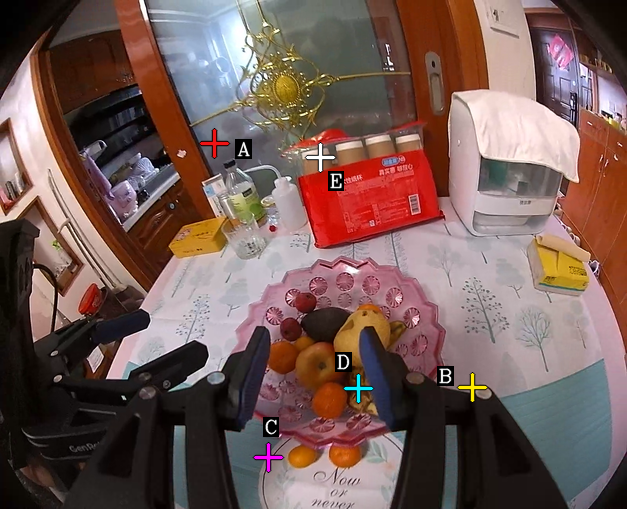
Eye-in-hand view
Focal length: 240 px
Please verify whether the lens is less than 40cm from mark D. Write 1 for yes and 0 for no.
1

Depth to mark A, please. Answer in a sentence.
It's roughly 58.1cm from the lens.

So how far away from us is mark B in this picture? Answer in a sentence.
Mark B sits about 24.7cm away.

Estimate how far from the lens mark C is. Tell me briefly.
Maybe 24.8cm.

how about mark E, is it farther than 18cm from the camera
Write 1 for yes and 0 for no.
1

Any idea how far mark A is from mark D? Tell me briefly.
approx 69.2cm

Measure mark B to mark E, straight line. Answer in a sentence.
My estimate is 46.2cm.

